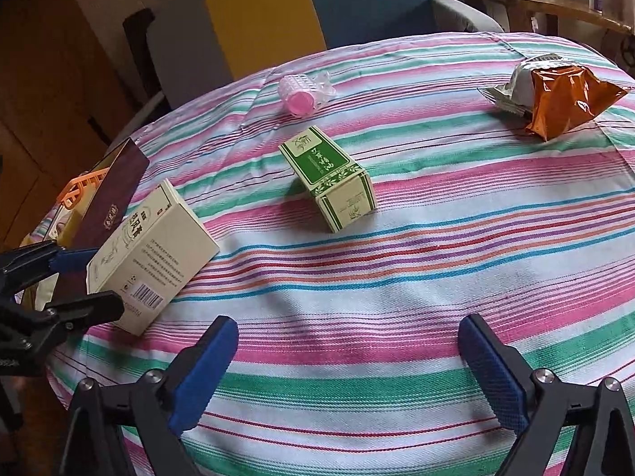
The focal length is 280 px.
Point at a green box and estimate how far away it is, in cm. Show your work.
Pixel: (342, 188)
Edges: (307, 189), (353, 160)
Span in pixels = √((353 − 307)² + (189 − 160)²) = 54 px
Physical span ≈ 2.9 cm
Depth = focal length × physical span / span in pixels = 280 × 2.9 / 54 = 15.0 cm
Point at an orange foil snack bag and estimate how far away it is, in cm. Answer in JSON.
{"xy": [559, 93], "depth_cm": 12.4}
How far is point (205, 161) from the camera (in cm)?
26.2
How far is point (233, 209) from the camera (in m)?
0.20
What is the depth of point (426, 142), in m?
0.18
